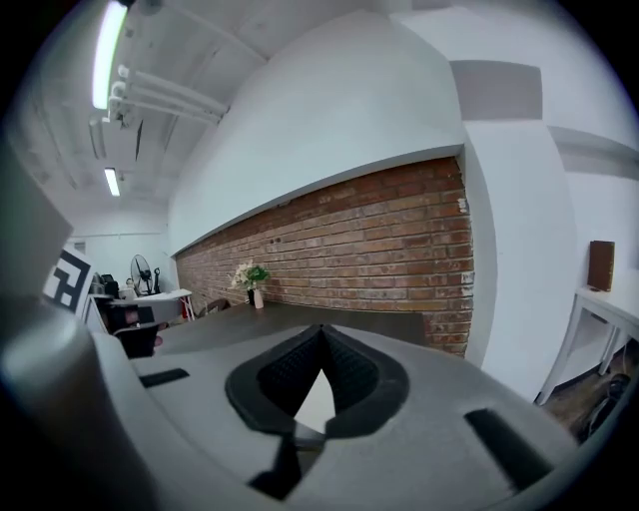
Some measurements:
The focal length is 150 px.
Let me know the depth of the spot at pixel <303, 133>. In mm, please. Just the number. 694
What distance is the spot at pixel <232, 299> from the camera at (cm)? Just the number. 146.6
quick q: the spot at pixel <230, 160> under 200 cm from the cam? yes
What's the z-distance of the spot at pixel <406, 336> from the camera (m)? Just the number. 0.449
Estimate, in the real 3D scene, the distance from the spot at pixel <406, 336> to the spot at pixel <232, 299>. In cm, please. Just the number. 165.1
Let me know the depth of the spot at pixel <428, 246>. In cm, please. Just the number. 57.0
